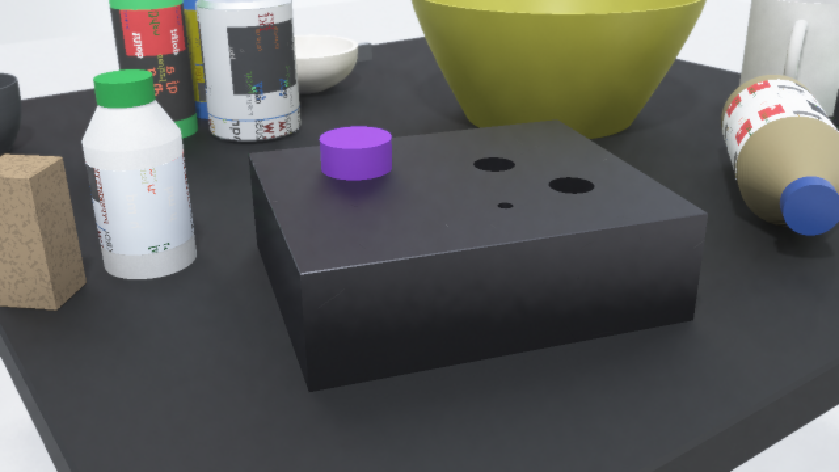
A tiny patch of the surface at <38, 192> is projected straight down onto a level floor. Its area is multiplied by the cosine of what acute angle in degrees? 89 deg
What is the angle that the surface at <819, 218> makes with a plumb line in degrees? 0 deg
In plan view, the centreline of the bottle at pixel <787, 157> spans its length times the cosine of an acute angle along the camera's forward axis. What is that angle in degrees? 13 deg
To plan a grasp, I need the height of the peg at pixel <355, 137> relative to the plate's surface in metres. 0.017 meters
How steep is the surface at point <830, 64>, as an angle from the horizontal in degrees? 90 deg
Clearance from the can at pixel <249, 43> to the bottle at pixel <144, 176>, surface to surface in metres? 0.179 meters
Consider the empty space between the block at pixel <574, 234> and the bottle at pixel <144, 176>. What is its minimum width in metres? 0.035 meters
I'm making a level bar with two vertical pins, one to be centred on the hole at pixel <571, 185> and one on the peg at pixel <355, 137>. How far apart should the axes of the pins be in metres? 0.115 meters
